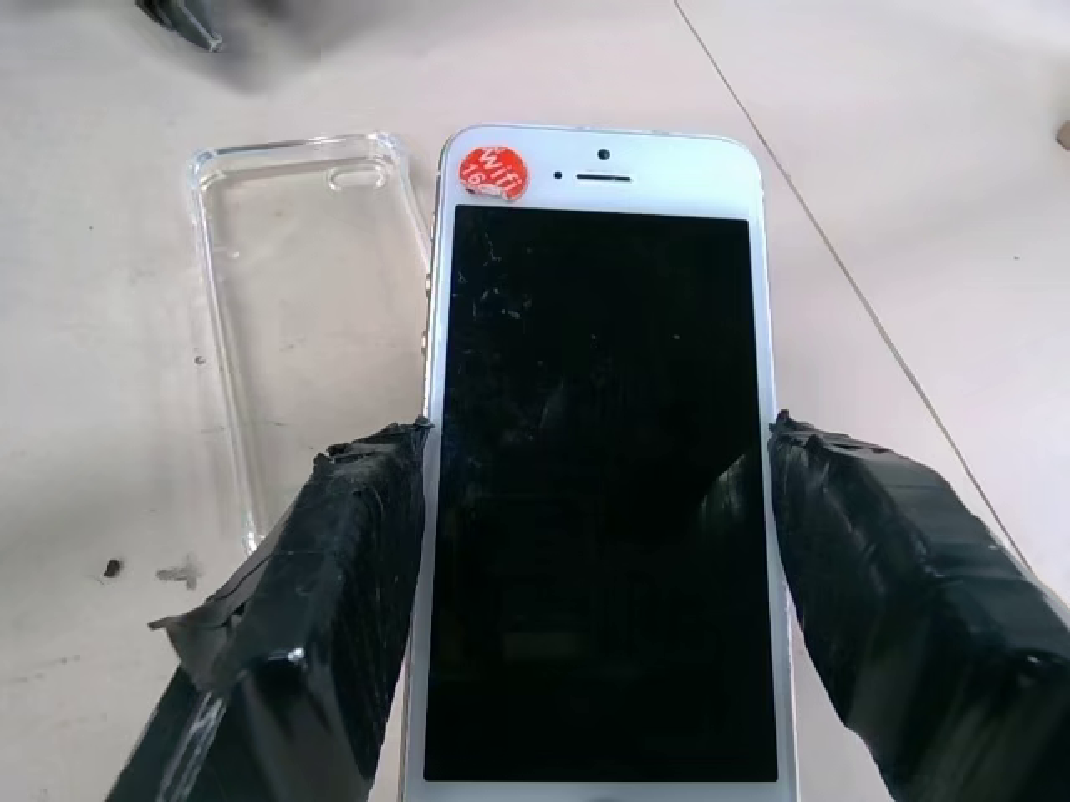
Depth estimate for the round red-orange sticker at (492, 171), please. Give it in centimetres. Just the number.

11.8

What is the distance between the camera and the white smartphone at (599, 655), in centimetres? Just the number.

9.1

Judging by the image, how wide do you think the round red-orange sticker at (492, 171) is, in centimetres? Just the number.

1.2

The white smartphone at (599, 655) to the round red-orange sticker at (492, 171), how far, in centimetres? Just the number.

8.3

